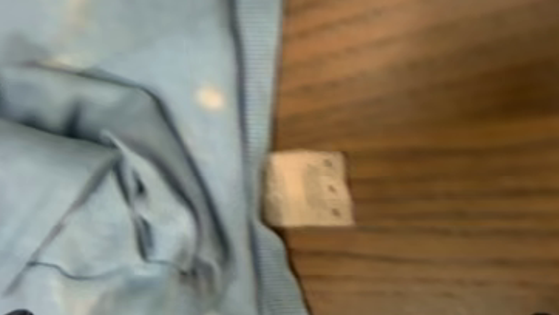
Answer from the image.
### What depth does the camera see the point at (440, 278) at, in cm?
The depth is 16.1 centimeters.

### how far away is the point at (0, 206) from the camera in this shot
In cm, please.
Estimated at 18.5 centimeters.

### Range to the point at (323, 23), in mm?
About 156 millimeters.

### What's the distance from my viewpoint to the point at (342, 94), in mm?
Depth: 159 millimeters.

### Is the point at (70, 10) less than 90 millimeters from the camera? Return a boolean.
False

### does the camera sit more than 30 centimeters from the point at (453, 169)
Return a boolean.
False

